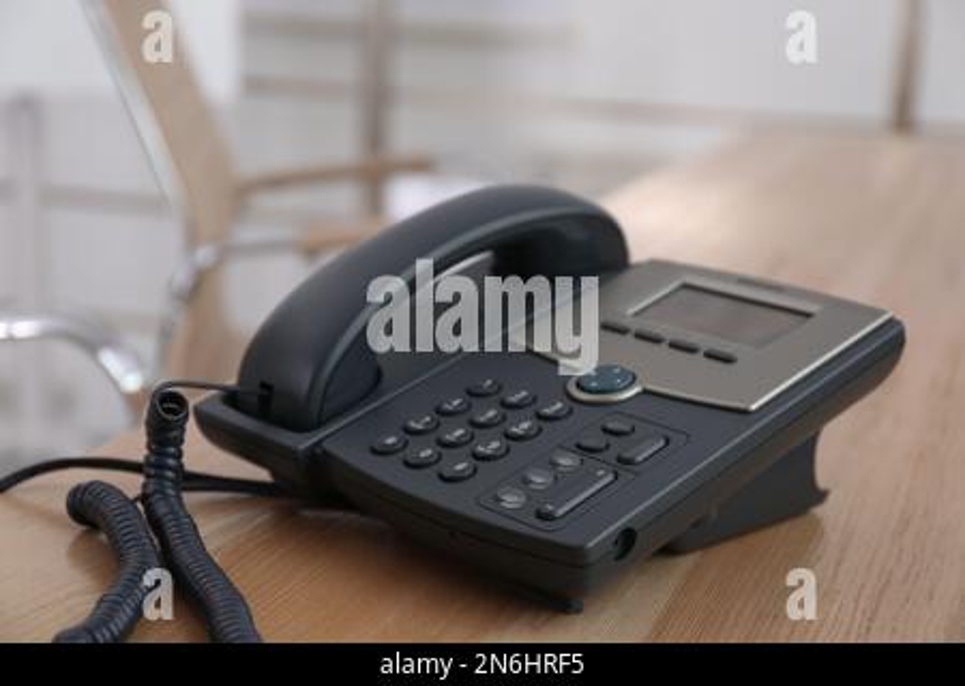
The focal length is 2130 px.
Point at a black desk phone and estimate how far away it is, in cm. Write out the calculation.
Location: (550, 431)
Endpoints: (196, 412), (891, 367)
Span in the image = √((891 − 196)² + (412 − 367)²) = 696 px
Actual span ≈ 23.5 cm
Distance from the camera = focal length × actual span ÷ span in the image = 2130 × 23.5 ÷ 696 = 71.9 cm
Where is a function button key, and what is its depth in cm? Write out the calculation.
Location: (575, 496)
Endpoints: (539, 517), (614, 472)
Span in the image = √((614 − 539)² + (517 − 472)²) = 87 px
Actual span ≈ 2.7 cm
Distance from the camera = focal length × actual span ÷ span in the image = 2130 × 2.7 ÷ 87 = 66.1 cm
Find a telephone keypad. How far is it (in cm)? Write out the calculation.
Location: (526, 451)
Endpoints: (376, 440), (680, 444)
Span in the image = √((680 − 376)² + (444 − 440)²) = 304 px
Actual span ≈ 9.8 cm
Distance from the camera = focal length × actual span ÷ span in the image = 2130 × 9.8 ÷ 304 = 68.7 cm
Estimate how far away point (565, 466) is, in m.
0.677
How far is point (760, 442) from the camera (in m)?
0.696
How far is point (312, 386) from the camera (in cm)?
71.6
